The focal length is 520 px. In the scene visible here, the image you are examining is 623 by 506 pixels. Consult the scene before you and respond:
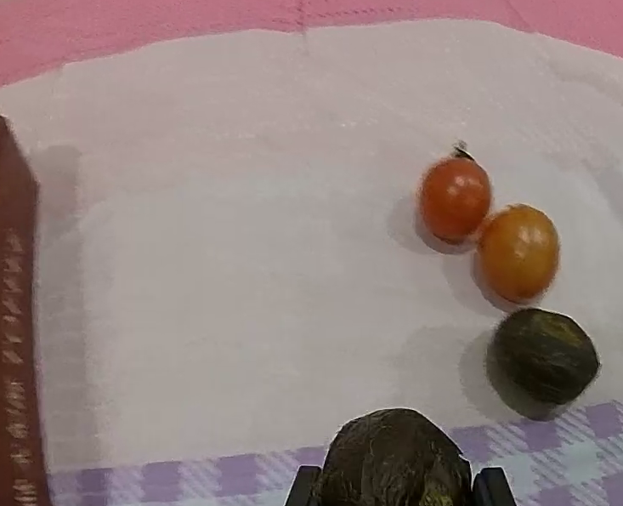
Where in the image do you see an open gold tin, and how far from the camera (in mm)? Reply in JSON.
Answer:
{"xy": [7, 315], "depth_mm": 165}

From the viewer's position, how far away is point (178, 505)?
148 millimetres

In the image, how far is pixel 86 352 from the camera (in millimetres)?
182

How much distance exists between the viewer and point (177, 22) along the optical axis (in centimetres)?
31.8

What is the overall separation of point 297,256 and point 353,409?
0.065 meters

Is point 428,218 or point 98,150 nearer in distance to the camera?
point 428,218

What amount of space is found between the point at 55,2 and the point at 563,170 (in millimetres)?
398

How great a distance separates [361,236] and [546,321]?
8.0 centimetres

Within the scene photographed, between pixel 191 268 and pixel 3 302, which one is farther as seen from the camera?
pixel 191 268

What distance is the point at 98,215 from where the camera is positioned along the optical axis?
0.221 m

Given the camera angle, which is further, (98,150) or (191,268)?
(98,150)

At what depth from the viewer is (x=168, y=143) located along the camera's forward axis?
0.245 m

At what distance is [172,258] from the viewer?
20.5cm

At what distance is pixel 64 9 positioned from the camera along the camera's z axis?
1.157ft

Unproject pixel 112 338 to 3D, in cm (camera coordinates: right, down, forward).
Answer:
(-7.5, 2.9, 18.5)

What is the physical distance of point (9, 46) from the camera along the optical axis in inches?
13.09

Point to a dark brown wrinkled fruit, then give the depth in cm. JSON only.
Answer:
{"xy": [395, 498], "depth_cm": 9.1}

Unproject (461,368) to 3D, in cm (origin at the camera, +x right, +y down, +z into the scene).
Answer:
(5.2, 4.0, 17.3)

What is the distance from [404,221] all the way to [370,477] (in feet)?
0.437
